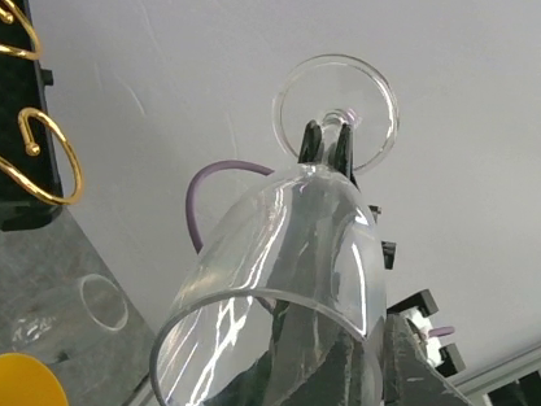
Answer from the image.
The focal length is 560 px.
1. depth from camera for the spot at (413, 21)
The z-distance from the camera to the spot at (413, 21) is 0.804 metres.
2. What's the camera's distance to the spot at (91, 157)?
The distance between the lens and the spot at (91, 157) is 0.932 metres.
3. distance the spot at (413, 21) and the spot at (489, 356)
Between the spot at (413, 21) and the spot at (489, 356), the distance is 0.547 metres.
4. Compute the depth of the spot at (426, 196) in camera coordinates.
From the look of it, the spot at (426, 196) is 0.847 metres from the camera.
